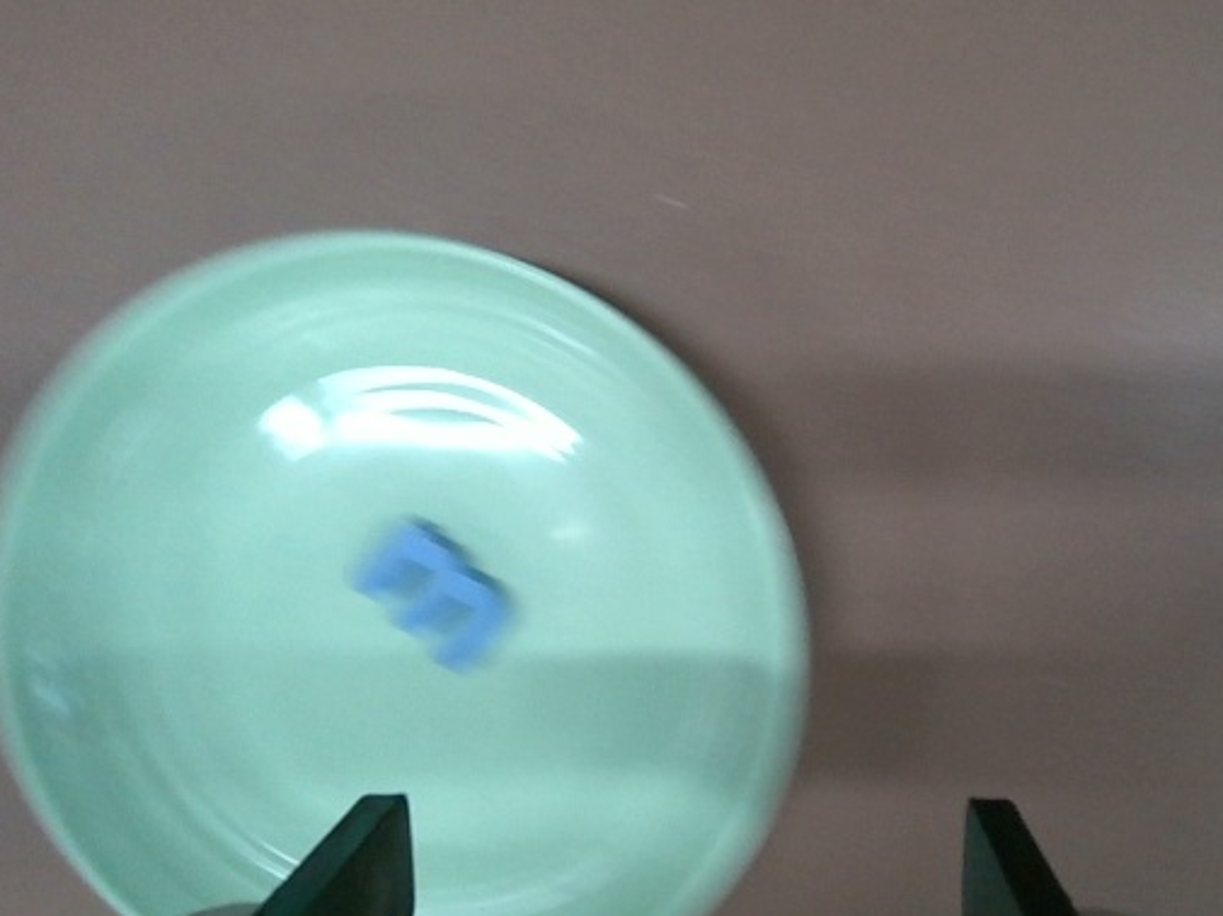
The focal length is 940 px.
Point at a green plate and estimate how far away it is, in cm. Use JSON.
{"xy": [197, 684], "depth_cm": 25.0}
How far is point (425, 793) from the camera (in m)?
0.254
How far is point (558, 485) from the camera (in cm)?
24.2
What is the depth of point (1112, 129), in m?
0.233
